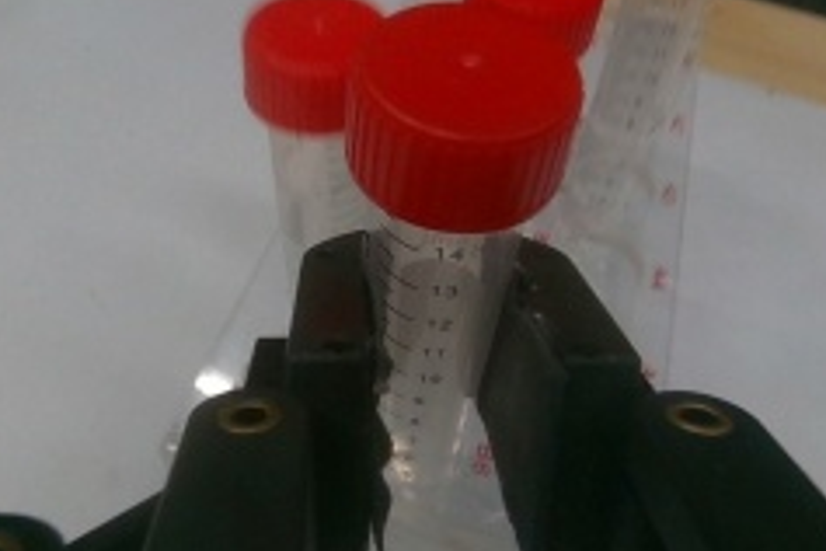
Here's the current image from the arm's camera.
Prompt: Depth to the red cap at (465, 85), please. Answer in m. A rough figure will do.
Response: Approximately 0.06 m

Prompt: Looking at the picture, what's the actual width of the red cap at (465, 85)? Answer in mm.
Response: Approximately 16 mm

